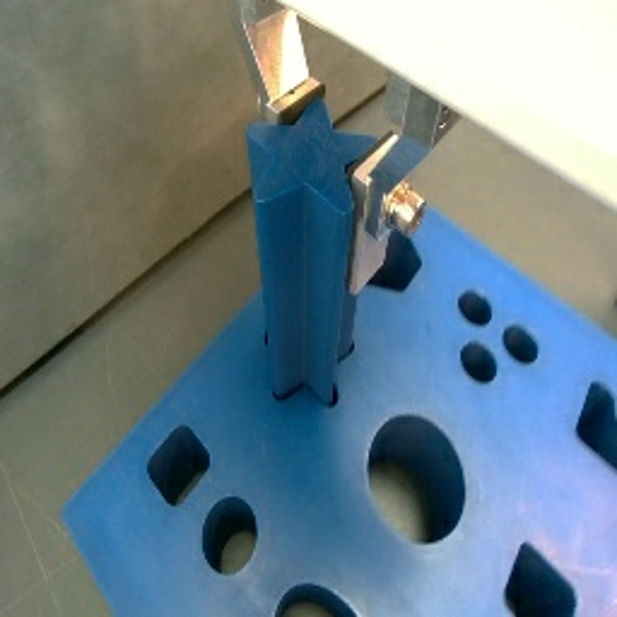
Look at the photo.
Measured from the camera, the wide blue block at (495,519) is 16 centimetres away.
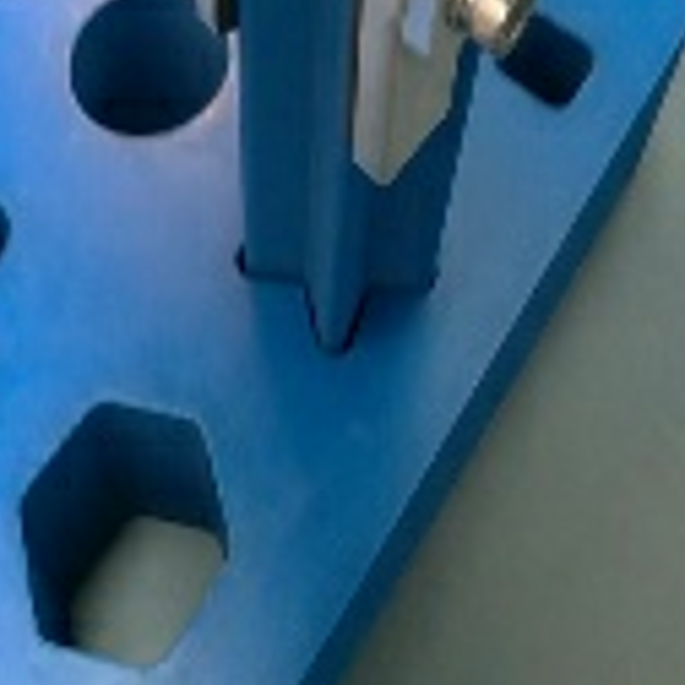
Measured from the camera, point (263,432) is 18 centimetres away.
